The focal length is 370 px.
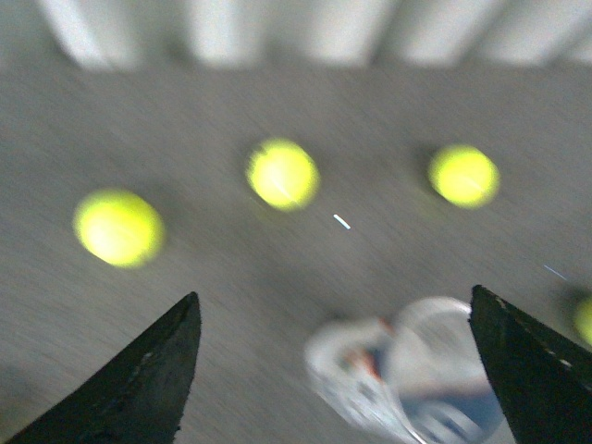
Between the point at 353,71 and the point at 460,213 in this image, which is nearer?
the point at 460,213

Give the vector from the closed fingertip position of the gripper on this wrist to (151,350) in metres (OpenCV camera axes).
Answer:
(-0.039, 0.004, -0.026)

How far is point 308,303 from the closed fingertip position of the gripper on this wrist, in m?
0.306

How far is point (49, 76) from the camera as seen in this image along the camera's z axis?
431 millimetres

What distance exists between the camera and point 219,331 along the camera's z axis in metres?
0.372

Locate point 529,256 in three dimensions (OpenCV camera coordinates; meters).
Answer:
(0.310, 0.039, 0.486)

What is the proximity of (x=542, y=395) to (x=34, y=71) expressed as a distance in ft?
1.799

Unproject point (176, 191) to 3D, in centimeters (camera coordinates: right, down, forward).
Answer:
(-13.4, -4.1, 41.3)

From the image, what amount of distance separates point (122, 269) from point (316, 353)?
8.41 inches

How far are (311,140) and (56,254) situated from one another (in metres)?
0.314

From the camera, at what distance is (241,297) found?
389mm

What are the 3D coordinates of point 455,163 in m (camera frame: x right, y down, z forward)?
(0.197, -0.079, 0.454)

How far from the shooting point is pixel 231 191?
42.8 cm

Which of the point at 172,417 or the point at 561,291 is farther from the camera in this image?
the point at 561,291

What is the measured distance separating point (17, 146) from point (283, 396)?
0.385m

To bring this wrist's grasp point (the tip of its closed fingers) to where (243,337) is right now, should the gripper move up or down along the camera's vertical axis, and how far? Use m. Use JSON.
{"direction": "down", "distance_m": 0.090}

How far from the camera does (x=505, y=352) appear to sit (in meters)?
0.084

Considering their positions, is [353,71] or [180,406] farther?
[353,71]

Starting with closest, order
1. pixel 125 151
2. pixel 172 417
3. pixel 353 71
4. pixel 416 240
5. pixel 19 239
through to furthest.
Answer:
pixel 172 417 < pixel 19 239 < pixel 125 151 < pixel 416 240 < pixel 353 71

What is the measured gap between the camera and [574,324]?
18.32 inches

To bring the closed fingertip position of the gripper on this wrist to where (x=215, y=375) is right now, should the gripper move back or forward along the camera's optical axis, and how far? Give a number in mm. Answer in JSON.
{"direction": "forward", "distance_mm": 256}

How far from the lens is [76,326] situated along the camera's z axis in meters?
0.346

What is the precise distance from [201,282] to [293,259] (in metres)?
0.103

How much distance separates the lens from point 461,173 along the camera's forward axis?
440mm

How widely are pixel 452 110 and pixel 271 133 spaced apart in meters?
0.285

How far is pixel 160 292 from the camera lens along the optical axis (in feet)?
1.221

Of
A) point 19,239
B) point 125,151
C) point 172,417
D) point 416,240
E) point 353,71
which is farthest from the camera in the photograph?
point 353,71
